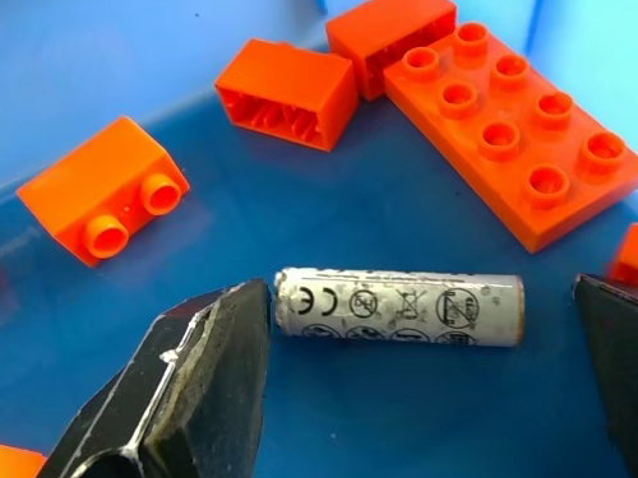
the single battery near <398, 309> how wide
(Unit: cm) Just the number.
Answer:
1.3
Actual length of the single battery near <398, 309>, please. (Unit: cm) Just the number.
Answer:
4.6
